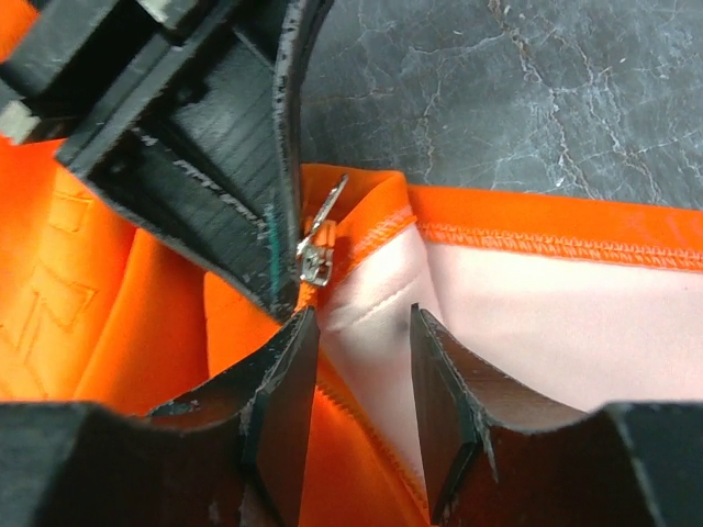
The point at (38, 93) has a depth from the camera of 11.6cm.
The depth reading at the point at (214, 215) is 15.2cm.
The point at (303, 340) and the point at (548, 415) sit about 6.4cm from each other.
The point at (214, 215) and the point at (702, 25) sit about 18.9cm from each other.
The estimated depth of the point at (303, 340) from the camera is 11.8cm.
